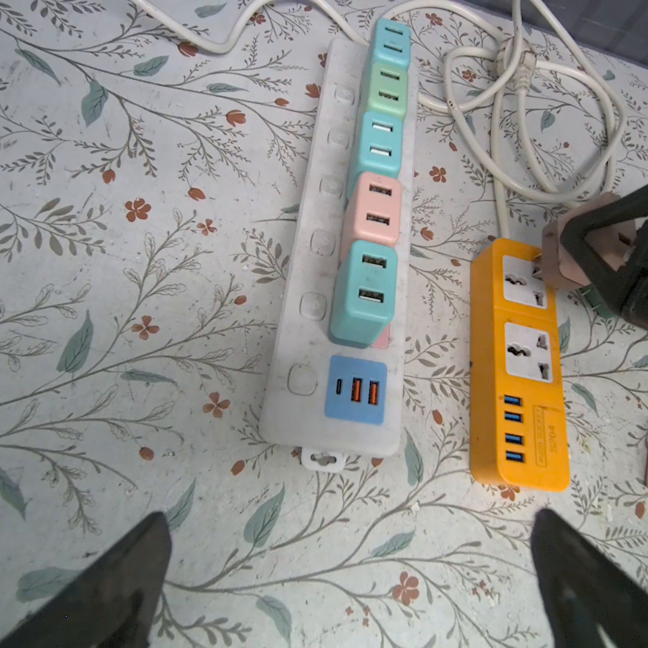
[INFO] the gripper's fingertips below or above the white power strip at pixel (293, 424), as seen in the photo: Below.
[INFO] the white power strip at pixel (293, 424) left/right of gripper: Left.
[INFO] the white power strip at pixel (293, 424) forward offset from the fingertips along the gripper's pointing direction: 8.7 centimetres.
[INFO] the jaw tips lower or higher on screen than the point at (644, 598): Higher.
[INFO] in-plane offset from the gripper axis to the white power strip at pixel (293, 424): Left: 2.9 centimetres, then down: 4.4 centimetres.
